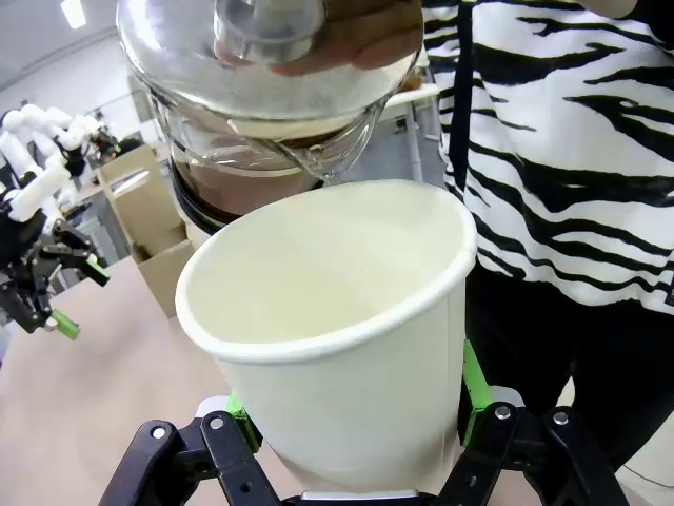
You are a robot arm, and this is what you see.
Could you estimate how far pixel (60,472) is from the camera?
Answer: 29.1 cm
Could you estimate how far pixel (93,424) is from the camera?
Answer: 35.2 cm
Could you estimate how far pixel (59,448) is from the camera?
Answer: 32.2 cm
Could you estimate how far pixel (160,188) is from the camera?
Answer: 51.3 cm
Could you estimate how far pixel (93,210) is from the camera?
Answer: 187.3 cm
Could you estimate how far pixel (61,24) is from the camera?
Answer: 368.6 cm
